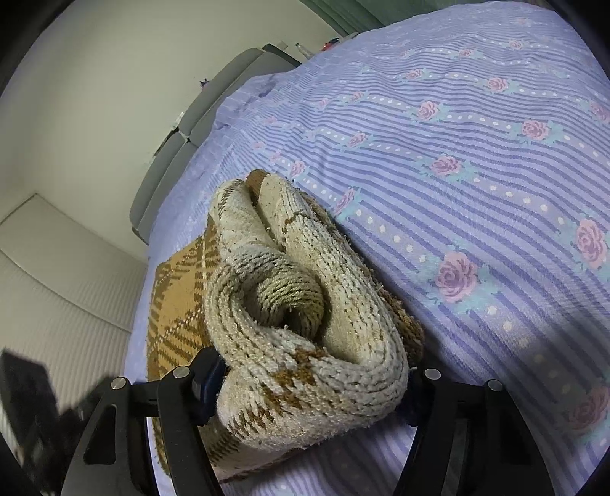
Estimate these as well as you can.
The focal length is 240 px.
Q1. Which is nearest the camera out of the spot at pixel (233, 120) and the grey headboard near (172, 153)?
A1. The closer one is the spot at pixel (233, 120).

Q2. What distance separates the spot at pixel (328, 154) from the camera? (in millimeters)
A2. Roughly 193mm.

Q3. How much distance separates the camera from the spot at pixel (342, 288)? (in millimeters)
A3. It's about 84mm away.

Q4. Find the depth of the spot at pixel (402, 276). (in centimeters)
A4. Somewhere near 10.3cm.

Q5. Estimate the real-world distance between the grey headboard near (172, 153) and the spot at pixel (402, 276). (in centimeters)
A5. It's about 188.8cm.

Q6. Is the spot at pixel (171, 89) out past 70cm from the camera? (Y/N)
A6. Y

